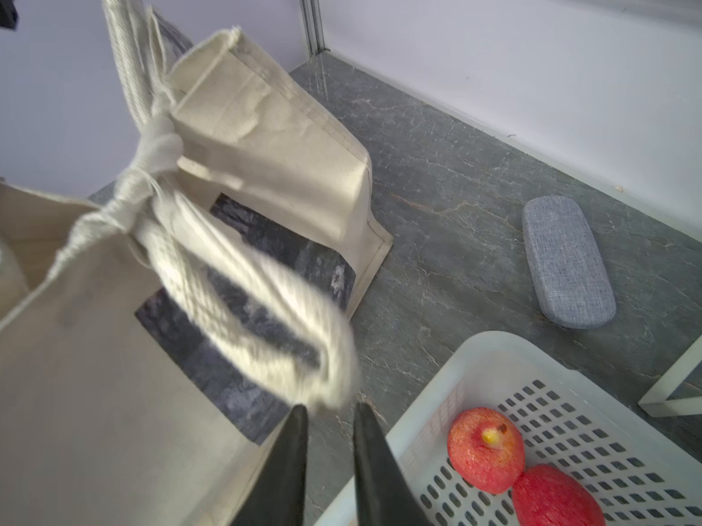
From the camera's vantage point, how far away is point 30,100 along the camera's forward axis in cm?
41.9

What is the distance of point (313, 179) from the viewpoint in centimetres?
23.2

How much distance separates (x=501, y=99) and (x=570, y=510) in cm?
49.2

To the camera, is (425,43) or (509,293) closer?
(509,293)

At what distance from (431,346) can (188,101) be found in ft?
1.018

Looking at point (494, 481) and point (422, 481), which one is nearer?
point (494, 481)

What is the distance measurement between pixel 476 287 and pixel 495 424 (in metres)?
0.154

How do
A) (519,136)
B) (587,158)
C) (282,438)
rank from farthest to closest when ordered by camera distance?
(519,136) > (587,158) > (282,438)

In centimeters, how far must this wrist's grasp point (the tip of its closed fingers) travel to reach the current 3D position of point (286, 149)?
17.5

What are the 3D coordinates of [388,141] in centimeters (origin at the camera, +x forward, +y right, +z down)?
(50.8, 6.2, -19.6)

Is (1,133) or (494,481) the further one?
(1,133)

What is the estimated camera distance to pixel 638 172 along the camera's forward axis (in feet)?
1.364

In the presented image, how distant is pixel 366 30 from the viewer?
0.590 meters

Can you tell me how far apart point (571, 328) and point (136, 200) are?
0.405 metres

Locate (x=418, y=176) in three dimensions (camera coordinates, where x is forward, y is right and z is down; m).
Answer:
(0.464, 0.103, -0.126)

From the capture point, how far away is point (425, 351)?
338mm

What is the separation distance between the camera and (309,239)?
248 mm

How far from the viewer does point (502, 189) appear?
1.437 ft

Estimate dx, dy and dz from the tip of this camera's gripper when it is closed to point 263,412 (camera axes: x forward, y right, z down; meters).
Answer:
(0.099, -0.050, 0.045)

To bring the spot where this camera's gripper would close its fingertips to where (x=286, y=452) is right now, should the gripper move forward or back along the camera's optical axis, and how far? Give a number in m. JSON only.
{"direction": "back", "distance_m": 0.021}

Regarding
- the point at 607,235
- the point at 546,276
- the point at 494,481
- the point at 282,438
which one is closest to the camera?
the point at 282,438

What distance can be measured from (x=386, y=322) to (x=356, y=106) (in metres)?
0.405

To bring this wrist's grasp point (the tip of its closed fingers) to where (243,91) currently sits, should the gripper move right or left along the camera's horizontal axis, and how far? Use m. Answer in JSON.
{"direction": "left", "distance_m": 0.061}

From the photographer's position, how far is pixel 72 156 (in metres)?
0.494

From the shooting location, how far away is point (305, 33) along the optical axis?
680mm

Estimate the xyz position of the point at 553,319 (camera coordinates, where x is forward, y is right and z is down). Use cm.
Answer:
(33.1, 21.2, 5.5)

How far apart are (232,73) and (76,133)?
0.526m
